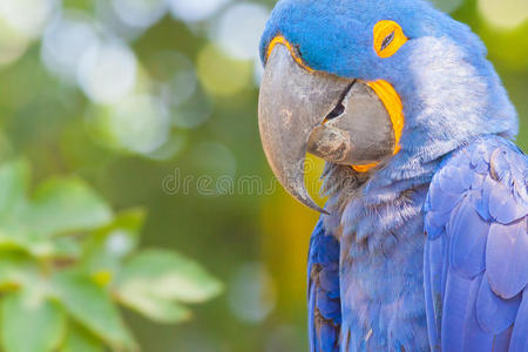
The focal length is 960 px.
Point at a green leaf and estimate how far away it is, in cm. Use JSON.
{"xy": [168, 277], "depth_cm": 96.2}
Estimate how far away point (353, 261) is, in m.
0.85
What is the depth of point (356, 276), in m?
0.85
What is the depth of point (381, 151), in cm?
82.4
